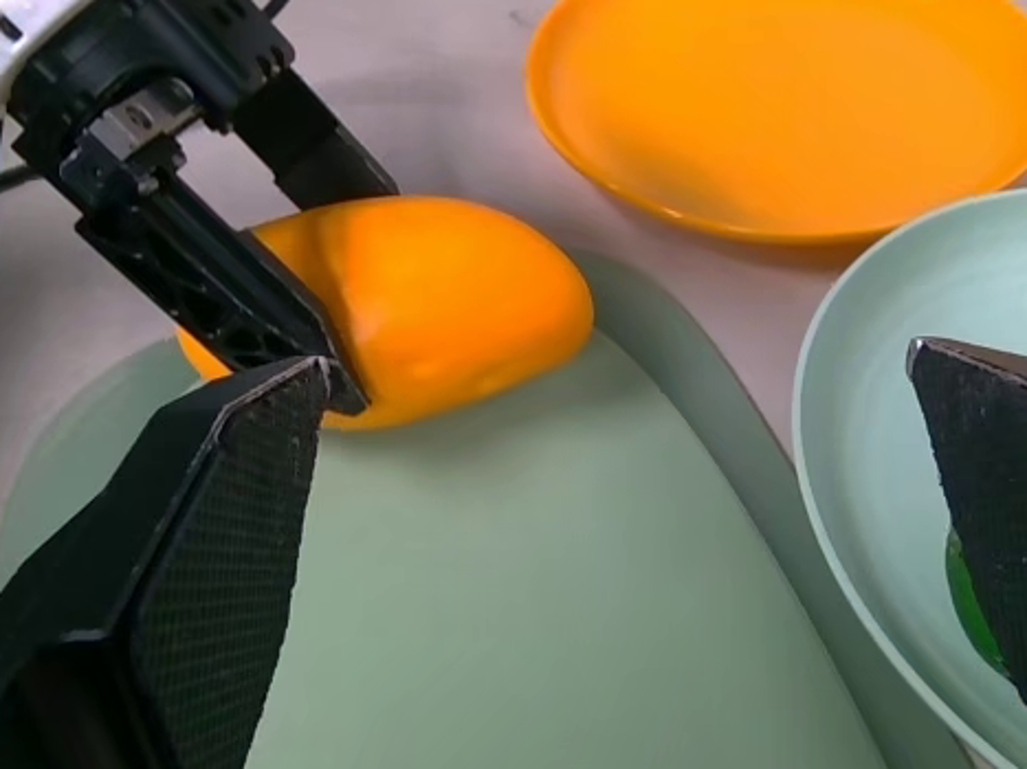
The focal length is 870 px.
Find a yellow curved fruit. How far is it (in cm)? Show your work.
Location: (456, 304)
Edge pixels: (400, 195), (469, 401)
Apparent size = sqrt((469 - 400)**2 + (401 - 195)**2) = 217 px
True size ~ 5.6 cm
Distance = focal length * true size / apparent size = 870 * 5.6 / 217 = 22.5 cm
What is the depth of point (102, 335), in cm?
28.6
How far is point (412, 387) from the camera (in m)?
0.211
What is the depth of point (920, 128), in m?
0.322
